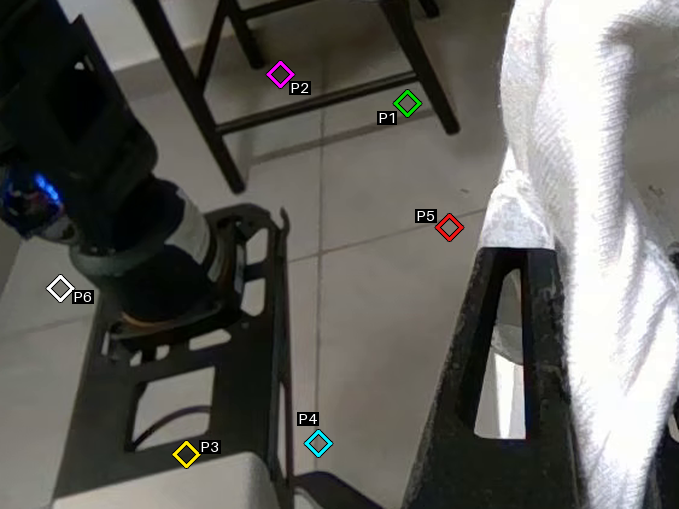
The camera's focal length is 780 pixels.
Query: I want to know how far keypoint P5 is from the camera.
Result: about 1.22 m
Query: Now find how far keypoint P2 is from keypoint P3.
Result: about 1.26 m
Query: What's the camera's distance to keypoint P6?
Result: about 1.61 m
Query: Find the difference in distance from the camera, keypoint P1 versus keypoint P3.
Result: about 0.95 m
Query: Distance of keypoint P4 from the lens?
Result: about 1.07 m
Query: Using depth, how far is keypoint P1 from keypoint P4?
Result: about 0.69 m
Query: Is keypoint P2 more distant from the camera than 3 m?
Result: no
